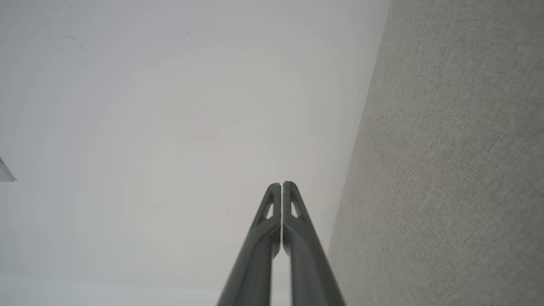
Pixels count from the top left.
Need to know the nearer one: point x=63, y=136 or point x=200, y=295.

point x=63, y=136

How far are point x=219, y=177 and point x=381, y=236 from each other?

524 mm

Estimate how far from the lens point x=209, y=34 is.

519 mm

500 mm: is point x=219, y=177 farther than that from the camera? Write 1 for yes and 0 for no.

1

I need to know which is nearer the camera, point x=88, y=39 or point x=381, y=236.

point x=381, y=236

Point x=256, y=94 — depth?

579 mm

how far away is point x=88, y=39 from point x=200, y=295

1017 mm

